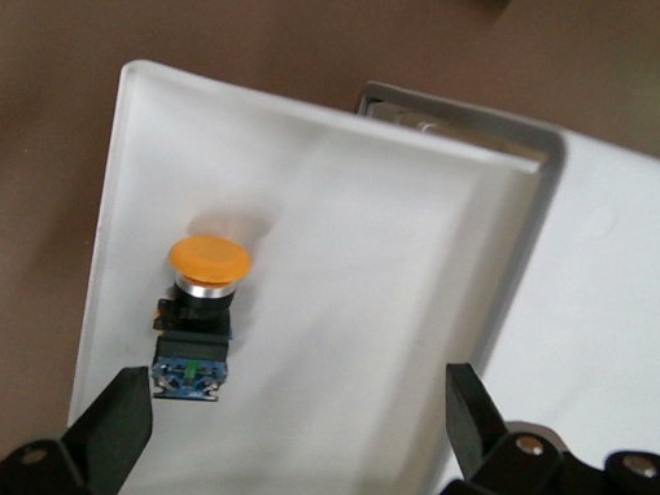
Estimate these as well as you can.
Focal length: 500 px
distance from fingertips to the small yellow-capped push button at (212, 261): 10 centimeters
